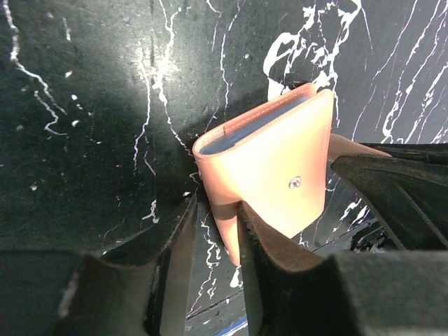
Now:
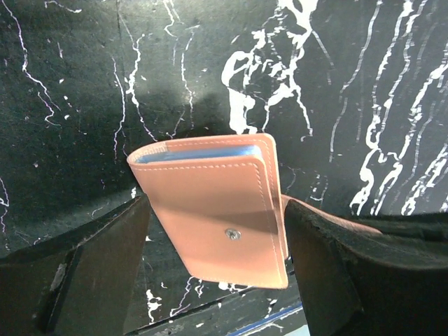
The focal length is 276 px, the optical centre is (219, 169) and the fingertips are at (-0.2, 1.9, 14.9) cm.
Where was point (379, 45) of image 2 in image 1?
[417, 25]
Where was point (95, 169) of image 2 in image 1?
[110, 184]
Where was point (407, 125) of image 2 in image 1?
[419, 110]
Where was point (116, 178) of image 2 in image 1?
[134, 192]
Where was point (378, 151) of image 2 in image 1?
[390, 138]
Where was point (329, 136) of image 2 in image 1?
[353, 127]
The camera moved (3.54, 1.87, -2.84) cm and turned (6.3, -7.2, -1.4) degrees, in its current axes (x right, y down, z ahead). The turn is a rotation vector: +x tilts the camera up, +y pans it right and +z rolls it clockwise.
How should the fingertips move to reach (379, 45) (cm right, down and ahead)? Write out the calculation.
Match in image 1: (417, 25)
Lens distortion: small
With the camera's turn undone = (417, 25) rotated by (-6.3, 7.2, 1.4) degrees = (466, 54)
Parallax in x = 466 - 379 = 87 px
Pixels from centre = 466 - 219 = 247 px
Depth = (focal length * move right - pixels from centre * move ahead) / parallax = (276 * 3.54 - 247 * (-2.84)) / 87 = (977.04 - (-701.48)) / 87 = 1678.52 / 87 = 19.3 cm
Right of the camera ~ 11.4 cm
Down from the camera ~ -8.9 cm
From the fingertips = (right, down, depth) - fingertips = (11.4, -8.9, 19.3) - (-0.2, 1.9, 14.9) = (11.6, -10.8, 4.4) cm
Would closing now pinch that exact spot? no
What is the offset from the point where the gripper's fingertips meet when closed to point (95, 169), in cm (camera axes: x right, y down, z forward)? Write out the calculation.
Match in image 1: (110, 184)
Lens distortion: small
With the camera's turn undone = (110, 184) rotated by (-6.3, 7.2, 1.4) degrees = (147, 211)
Parallax in x = 147 - 95 = 52 px
Pixels from centre = 147 - 219 = -72 px
Depth = (focal length * move right - pixels from centre * move ahead) / parallax = (276 * 3.54 - (-72) * (-2.84)) / 52 = (977.04 - 204.48) / 52 = 772.56 / 52 = 14.9 cm
Right of the camera = (x - centre x) * depth / focal length = (95 - 219) * 14.9 / 276 = -6.7 cm
Down from the camera = (y - centre y) * depth / focal length = (169 - 169) * 14.9 / 276 = 0.0 cm
From the fingertips = (right, down, depth) - fingertips = (-6.7, 0.0, 14.9) - (-0.2, 1.9, 14.9) = (-6.5, -1.9, 0.0) cm
Would closing now pinch that exact spot? no
